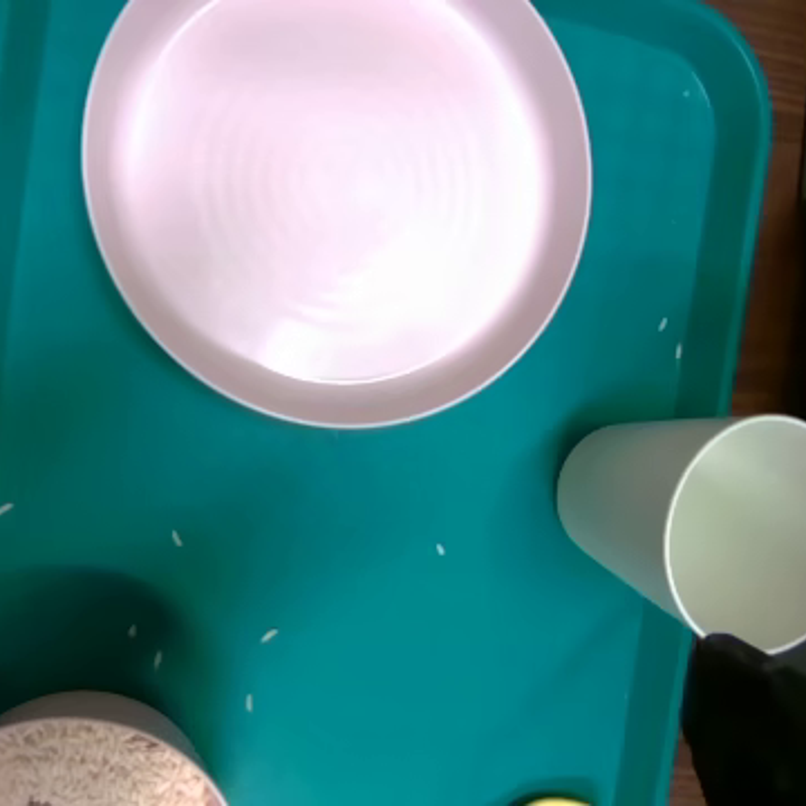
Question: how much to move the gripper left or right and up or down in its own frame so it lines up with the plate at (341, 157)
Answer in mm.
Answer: right 1 mm / up 35 mm

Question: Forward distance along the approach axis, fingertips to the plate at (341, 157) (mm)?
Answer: 219 mm

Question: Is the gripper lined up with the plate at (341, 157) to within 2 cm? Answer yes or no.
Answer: no

